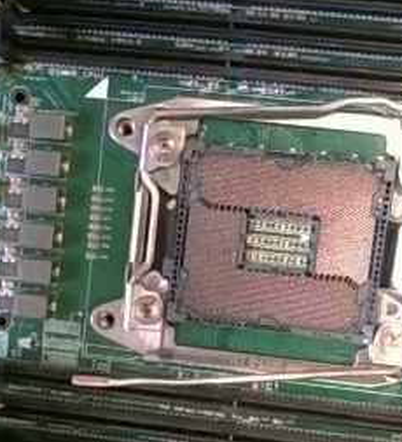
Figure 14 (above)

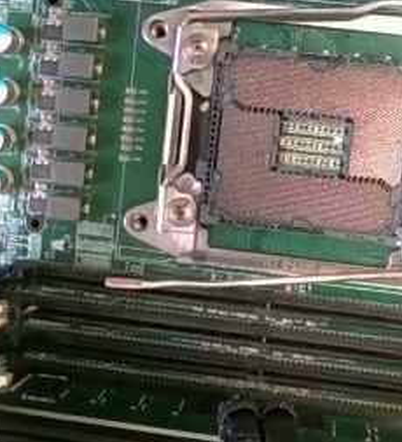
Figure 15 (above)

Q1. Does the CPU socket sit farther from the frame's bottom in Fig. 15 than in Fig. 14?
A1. Yes

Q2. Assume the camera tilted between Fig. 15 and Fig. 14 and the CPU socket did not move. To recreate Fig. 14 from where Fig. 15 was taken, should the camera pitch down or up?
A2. Up

